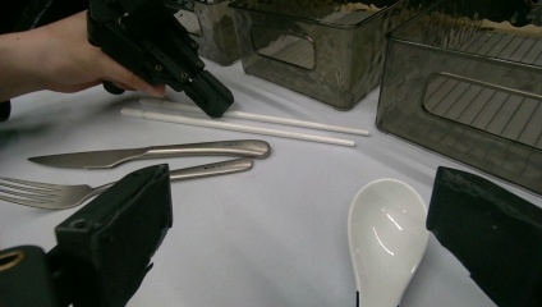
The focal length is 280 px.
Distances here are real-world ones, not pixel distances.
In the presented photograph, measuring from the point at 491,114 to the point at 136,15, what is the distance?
0.991ft

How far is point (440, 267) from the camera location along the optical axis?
14.5 centimetres

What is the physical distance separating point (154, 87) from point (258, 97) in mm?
103

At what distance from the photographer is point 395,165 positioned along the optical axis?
0.656ft

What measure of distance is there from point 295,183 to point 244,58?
18.0 centimetres

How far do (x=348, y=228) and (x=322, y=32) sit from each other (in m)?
0.15

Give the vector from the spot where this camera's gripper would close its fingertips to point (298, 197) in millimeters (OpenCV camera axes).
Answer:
(10, 24, 79)

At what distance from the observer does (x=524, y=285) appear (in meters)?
0.06

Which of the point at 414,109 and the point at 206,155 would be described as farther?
the point at 206,155

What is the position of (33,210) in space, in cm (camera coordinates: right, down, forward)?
(-18.6, 4.5, 21.7)

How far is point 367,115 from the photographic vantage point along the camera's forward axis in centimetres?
24.5

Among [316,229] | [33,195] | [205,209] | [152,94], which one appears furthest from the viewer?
[152,94]

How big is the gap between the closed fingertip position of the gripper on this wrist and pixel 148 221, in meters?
0.06

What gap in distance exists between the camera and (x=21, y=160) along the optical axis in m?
0.27

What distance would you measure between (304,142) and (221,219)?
9.3 centimetres

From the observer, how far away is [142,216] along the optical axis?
2.66 inches

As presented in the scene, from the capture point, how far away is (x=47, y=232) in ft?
0.65

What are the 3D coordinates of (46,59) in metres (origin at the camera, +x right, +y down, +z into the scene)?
(-0.197, -0.083, 0.242)

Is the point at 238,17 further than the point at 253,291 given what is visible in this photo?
Yes

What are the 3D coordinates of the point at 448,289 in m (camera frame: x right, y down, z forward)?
(0.088, 0.068, 0.137)

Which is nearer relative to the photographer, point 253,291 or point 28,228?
point 253,291

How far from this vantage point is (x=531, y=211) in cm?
6.5

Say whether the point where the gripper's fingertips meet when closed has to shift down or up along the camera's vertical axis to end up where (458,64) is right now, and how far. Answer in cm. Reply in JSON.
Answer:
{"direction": "up", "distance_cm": 5.8}

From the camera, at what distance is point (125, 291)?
2.46 inches

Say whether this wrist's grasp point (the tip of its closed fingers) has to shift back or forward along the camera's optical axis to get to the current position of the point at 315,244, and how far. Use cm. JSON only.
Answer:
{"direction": "forward", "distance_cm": 5.2}

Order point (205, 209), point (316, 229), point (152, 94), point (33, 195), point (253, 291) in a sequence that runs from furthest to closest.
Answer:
point (152, 94)
point (33, 195)
point (205, 209)
point (316, 229)
point (253, 291)

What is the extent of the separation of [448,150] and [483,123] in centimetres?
5.3
